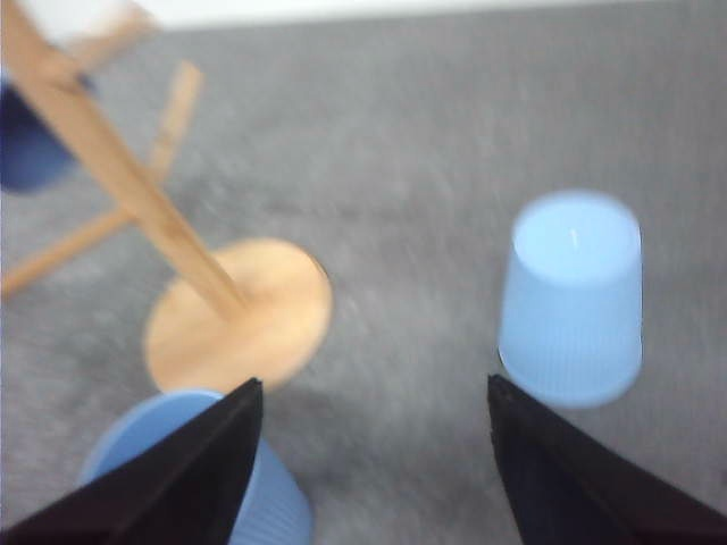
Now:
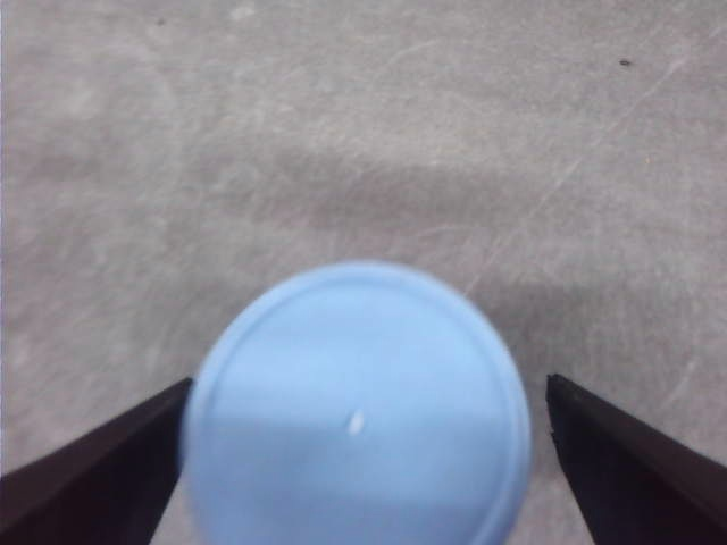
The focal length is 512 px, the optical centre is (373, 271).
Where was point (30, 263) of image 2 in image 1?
[375, 258]
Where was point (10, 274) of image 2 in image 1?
[365, 262]
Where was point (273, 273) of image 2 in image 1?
[503, 265]
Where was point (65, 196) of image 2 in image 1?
[392, 229]
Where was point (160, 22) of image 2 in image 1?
[440, 150]
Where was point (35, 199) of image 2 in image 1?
[377, 230]
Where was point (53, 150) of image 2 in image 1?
[385, 209]
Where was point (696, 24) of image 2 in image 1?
out of view
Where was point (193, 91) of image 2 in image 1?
[458, 182]
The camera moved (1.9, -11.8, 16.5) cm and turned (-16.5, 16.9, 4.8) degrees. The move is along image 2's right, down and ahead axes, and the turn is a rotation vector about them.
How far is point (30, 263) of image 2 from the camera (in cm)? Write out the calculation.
Match in image 1: (375, 258)
Lens distortion: small
Corrected for the turn = (375, 258) rotated by (16.5, -16.9, -4.8) degrees = (207, 107)
Shift in x = 207 - 30 = 177 px
Pixels from centre = 207 - 373 = -166 px
Depth = (focal length * move right - pixels from centre * move ahead) / shift = (512 * 1.9 - (-166) * 16.5) / 177 = (972.8 - (-2739)) / 177 = 3711.8 / 177 = 21.0 cm
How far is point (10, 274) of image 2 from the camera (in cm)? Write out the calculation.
Match in image 1: (365, 262)
Lens distortion: small
Corrected for the turn = (365, 262) rotated by (16.5, -16.9, -4.8) degrees = (196, 112)
Shift in x = 196 - 10 = 186 px
Pixels from centre = 196 - 373 = -177 px
Depth = (focal length * move right - pixels from centre * move ahead) / shift = (512 * 1.9 - (-177) * 16.5) / 186 = (972.8 - (-2920.5)) / 186 = 3893.3 / 186 = 20.9 cm
